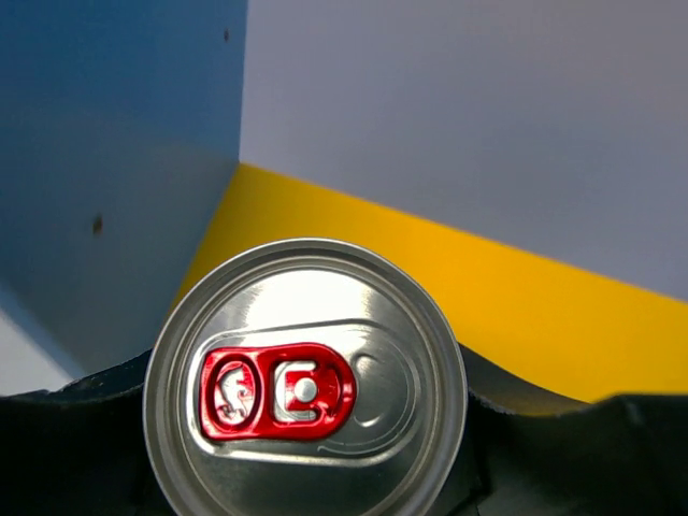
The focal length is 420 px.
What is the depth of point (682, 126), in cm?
40.9
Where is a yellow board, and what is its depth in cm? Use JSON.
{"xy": [582, 333], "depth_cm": 32.5}
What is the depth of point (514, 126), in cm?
44.5
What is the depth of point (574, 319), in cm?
33.1
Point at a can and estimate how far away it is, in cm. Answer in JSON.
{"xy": [304, 392], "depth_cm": 7.5}
